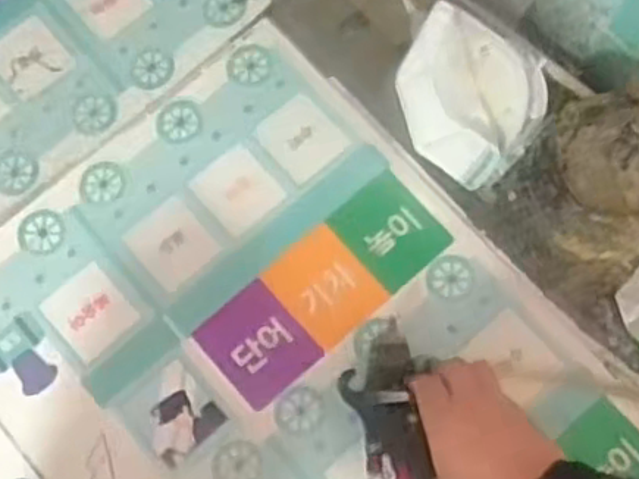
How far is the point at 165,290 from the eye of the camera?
77.7cm

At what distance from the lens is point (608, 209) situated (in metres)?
0.655

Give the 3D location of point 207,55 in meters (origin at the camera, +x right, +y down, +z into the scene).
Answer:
(-0.098, -0.162, 0.837)

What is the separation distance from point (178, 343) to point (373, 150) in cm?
23.0

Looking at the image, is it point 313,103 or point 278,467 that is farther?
point 313,103

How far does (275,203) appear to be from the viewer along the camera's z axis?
0.790m

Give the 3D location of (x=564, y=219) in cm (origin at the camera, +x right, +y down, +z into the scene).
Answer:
(18.1, -1.5, 67.6)

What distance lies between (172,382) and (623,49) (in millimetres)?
448

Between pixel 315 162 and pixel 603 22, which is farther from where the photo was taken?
pixel 315 162

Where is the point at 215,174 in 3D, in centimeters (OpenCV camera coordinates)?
(-8.9, -5.5, 80.5)

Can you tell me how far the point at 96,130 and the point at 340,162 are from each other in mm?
217

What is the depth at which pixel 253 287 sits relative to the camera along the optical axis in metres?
0.773

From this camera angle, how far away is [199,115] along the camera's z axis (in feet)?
2.692

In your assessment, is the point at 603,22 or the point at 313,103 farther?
the point at 313,103

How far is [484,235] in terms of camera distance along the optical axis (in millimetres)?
763

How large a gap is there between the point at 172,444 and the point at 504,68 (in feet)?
1.345

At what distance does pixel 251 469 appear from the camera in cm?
73.0

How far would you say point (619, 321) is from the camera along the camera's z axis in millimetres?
742

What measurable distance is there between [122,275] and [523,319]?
0.334 metres

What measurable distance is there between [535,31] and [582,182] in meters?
0.202

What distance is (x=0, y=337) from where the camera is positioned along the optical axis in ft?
2.548
